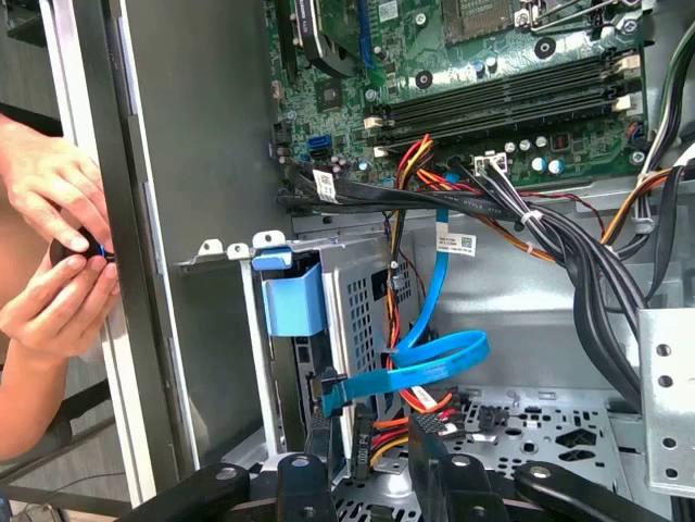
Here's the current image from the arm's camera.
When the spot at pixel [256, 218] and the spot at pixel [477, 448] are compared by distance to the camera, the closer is the spot at pixel [477, 448].
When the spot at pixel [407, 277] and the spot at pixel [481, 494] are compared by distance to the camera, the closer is the spot at pixel [481, 494].
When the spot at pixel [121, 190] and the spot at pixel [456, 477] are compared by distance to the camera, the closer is the spot at pixel [456, 477].
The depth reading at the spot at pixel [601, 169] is 254 millimetres.
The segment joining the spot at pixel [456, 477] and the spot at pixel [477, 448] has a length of 166 millimetres.
